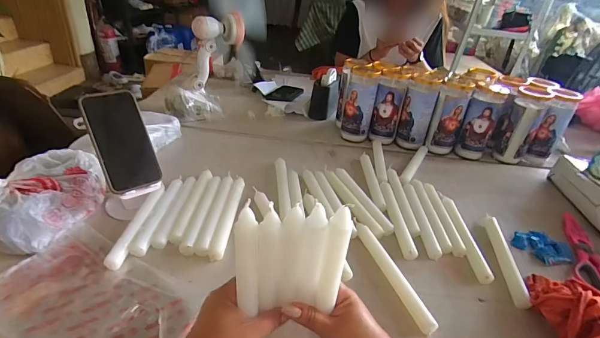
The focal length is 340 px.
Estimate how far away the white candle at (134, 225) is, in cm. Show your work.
Edge pixels: (163, 186), (108, 269)
Real size ≈ 15.9 cm
Apparent size = √((163 − 108)² + (269 − 186)²) = 100 px
Distance = focal length × real size / apparent size = 340 × 15.9 / 100 = 54.1 cm
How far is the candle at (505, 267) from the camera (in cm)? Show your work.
Edge pixels: (486, 214), (525, 309)
Real size ≈ 16.7 cm
Apparent size = √((525 − 486)² + (309 − 214)²) = 103 px
Distance = focal length × real size / apparent size = 340 × 16.7 / 103 = 55.1 cm
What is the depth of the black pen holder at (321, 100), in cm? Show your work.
Edge pixels: (333, 81), (326, 119)
Real size ≈ 11.4 cm
Apparent size = √((333 − 326)² + (119 − 81)²) = 39 px
Distance = focal length × real size / apparent size = 340 × 11.4 / 39 = 99.4 cm
